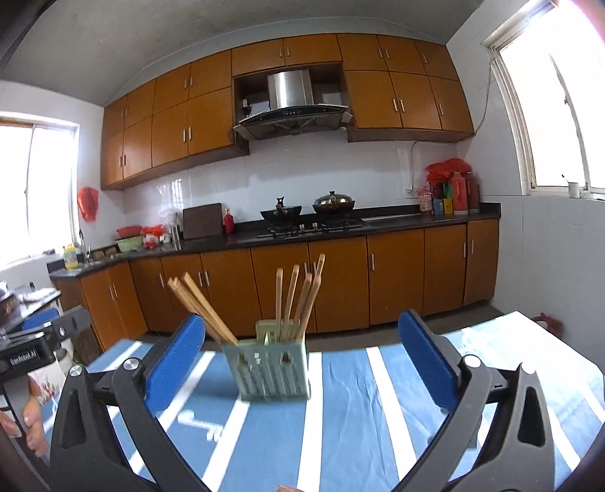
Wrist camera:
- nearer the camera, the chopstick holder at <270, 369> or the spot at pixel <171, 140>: chopstick holder at <270, 369>
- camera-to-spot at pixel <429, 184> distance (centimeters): 179
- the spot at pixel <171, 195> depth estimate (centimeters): 203
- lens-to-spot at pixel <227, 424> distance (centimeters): 29
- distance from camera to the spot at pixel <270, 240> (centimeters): 145
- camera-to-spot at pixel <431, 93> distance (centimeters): 138
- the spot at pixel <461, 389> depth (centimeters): 5
